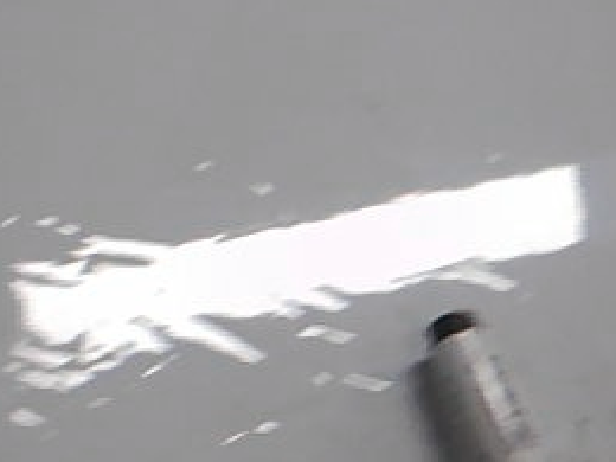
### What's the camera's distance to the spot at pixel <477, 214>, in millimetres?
329

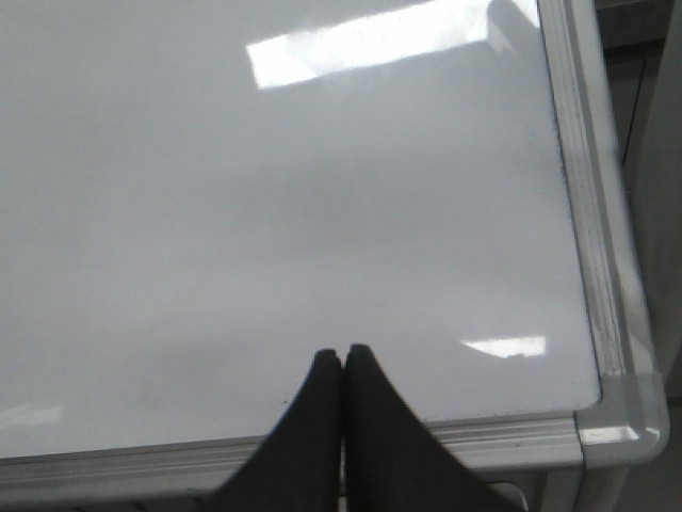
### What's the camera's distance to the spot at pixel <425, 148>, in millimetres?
213

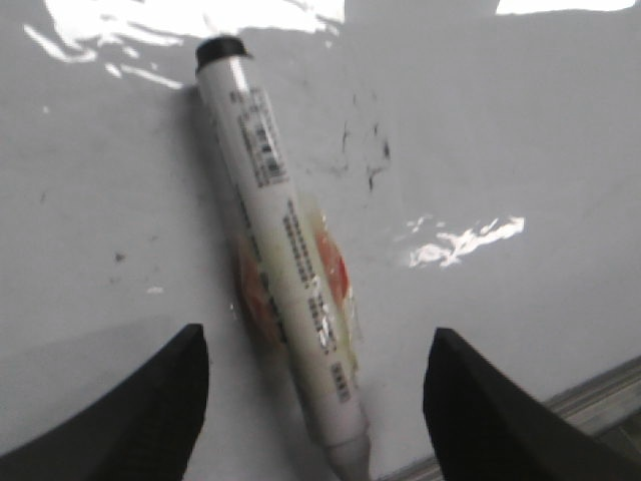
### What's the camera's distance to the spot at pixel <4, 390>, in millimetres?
116

